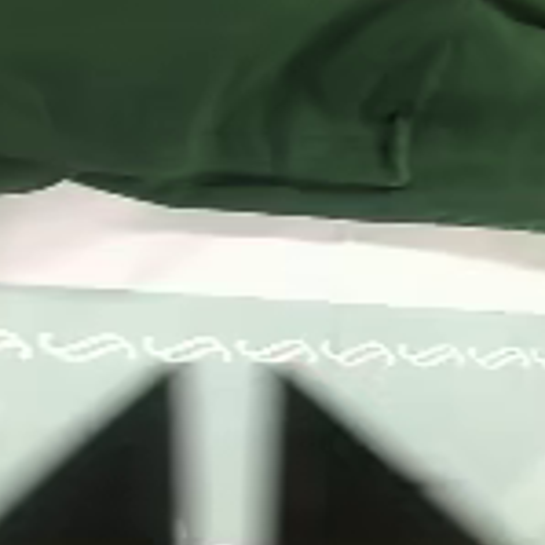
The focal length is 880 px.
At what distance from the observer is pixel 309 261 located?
0.32 metres

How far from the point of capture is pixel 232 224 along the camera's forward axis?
30.1cm

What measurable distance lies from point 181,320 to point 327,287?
5.9 cm

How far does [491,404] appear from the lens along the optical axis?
1.176 feet

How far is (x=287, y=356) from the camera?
312 millimetres

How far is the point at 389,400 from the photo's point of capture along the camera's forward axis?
1.095 ft

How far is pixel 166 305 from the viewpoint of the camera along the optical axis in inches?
11.39

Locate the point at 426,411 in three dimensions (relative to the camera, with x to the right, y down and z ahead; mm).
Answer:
(59, 54, 342)

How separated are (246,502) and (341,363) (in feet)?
0.20

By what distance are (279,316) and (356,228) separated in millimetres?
45

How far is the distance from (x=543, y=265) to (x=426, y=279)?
6.2 centimetres

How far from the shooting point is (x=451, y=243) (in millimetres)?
348

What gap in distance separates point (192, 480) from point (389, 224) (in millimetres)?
119

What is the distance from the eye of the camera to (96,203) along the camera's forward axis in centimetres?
27.7

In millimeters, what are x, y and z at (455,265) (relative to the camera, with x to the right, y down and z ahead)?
(72, -3, 349)

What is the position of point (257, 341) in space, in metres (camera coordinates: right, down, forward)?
(-0.005, 0.024, 0.306)

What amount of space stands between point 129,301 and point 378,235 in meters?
0.10

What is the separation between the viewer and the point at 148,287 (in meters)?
0.29
